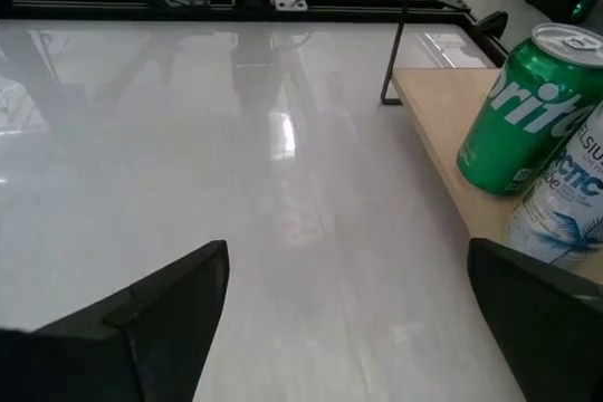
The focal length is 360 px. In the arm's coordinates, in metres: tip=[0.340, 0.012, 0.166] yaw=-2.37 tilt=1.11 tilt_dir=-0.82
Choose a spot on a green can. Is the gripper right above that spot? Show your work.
Green can: at (554, 83)
Where the gripper would land: below the image
Error right in the image ≈ 0.143 m
Error up in the image ≈ 0.151 m
Image right, in the arm's axes = (cos(yaw), sin(yaw)) = (cos(-2.37), sin(-2.37)) = (-0.717, -0.697)
Image up, in the arm's axes = (-sin(yaw), cos(yaw)) = (0.697, -0.717)
Move = error right · image right + error up · image up = 0.143 · (-0.717, -0.697) + 0.151 · (0.697, -0.717) = (0.003, -0.208) m
New position = tip + move = (0.340, 0.012) + (0.003, -0.208) = (0.343, -0.196) m
Length of the move = √(0.003² + (-0.208)²) = 0.208 m
Lined up (within 0.02 m)? 0.208 ≥ 0.02, so no
